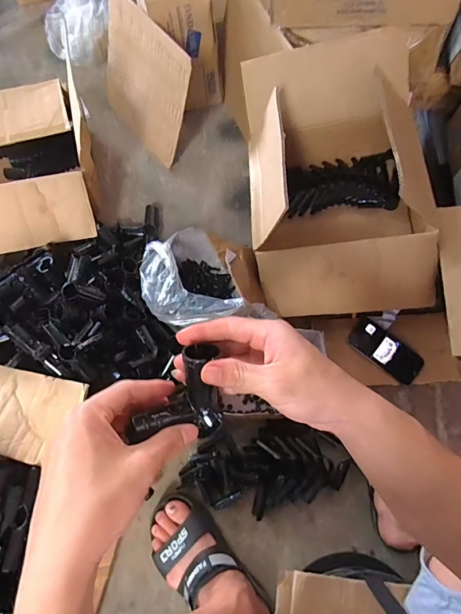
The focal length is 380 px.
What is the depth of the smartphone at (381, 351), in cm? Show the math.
Edge pixels: (354, 327), (418, 375)
Physical span across the view ≈ 16.2 cm
Apparent span = √((418 - 354)² + (375 - 327)²) = 80 px
Depth = focal length × physical span / apparent span = 380 × 16.2 / 80 = 77.0 cm
